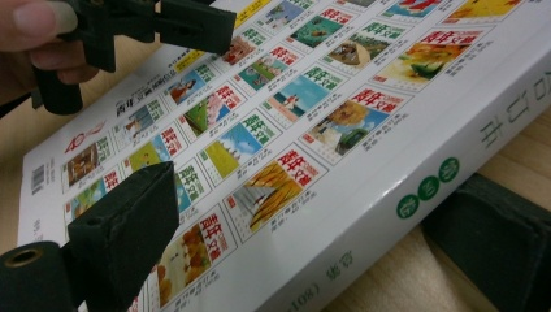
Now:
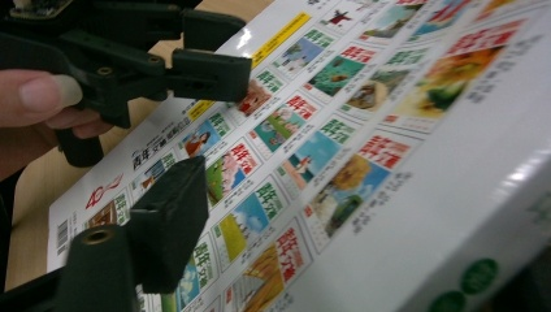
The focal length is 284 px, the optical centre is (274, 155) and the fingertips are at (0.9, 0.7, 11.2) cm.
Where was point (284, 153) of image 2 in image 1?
[269, 92]
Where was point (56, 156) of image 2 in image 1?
[30, 112]
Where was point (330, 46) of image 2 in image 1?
[310, 7]
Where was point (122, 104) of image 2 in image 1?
[111, 38]
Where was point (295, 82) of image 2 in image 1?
[278, 36]
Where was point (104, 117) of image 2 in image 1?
[91, 54]
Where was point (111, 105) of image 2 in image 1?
[100, 38]
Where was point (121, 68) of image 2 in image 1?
[112, 3]
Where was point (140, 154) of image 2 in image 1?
[125, 102]
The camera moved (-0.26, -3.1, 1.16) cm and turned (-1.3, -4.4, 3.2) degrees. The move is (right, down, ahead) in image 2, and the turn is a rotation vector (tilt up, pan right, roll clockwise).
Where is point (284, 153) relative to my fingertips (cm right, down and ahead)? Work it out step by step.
Match in image 1: (269, 92)
Lens distortion: small
Without the rotation = (269, 92) rotated by (1.3, 4.4, -3.2) degrees = (287, 85)
Shift in y = 85 - 153 = -68 px
Pixels from centre = 85 - 155 = -70 px
Depth = (focal length × move down - pixels from centre × move ahead) / shift = (284 × (-3.1) - (-70) × 1.16) / (-68) = (-880.4 - (-81.2)) / (-68) = -799.2 / (-68) = 11.8 cm
Right of the camera = (x - centre x) × depth / focal length = (284 - 274) × 11.8 / 284 = 0.4 cm
Down from the camera = (y - centre y) × depth / focal length = (153 - 155) × 11.8 / 284 = -0.1 cm
From the fingertips = (right, down, depth) - fingertips = (0.4, -0.1, 11.8) - (0.9, 0.7, 11.2) = (-0.5, -0.8, 0.6) cm
Is that point where the fingertips would close? maybe
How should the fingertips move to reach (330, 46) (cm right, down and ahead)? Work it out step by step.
Match in image 1: (310, 7)
Lens distortion: small
Without the rotation = (310, 7) rotated by (1.3, 4.4, -3.2) degrees = (324, -6)
Shift in y = -6 - 46 = -52 px
Pixels from centre = -6 - 155 = -161 px
Depth = (focal length × move down - pixels from centre × move ahead) / shift = (284 × (-3.1) - (-161) × 1.16) / (-52) = (-880.4 - (-186.76)) / (-52) = -693.64 / (-52) = 13.3 cm
Right of the camera = (x - centre x) × depth / focal length = (330 - 274) × 13.3 / 284 = 2.6 cm
Down from the camera = (y - centre y) × depth / focal length = (46 - 155) × 13.3 / 284 = -5.1 cm
From the fingertips = (right, down, depth) - fingertips = (2.6, -5.1, 13.3) - (0.9, 0.7, 11.2) = (1.7, -5.8, 2.1) cm
Is that point where the fingertips would close? no
